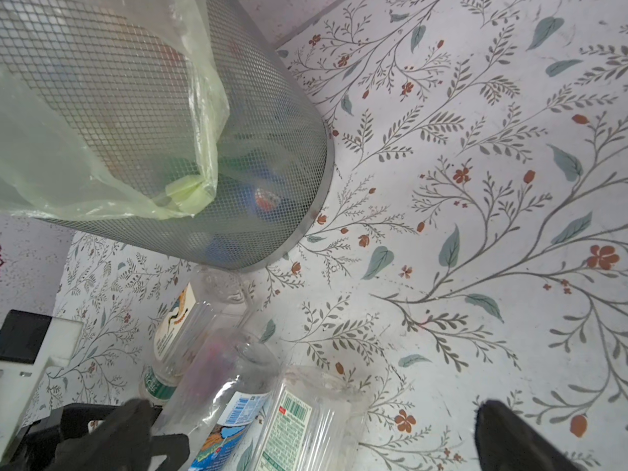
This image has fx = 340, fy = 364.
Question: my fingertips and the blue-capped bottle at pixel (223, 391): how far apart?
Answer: Distance is 21.2 centimeters.

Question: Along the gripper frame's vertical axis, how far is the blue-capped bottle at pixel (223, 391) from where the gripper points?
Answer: The gripper should go 15.0 centimeters down.

